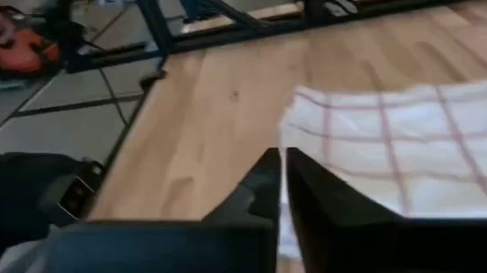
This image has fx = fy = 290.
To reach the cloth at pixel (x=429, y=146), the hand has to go right.
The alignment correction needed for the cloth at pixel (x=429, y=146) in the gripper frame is 16.2 centimeters to the right and 7.4 centimeters down.
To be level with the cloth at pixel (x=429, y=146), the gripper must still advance 16.1 centimeters.
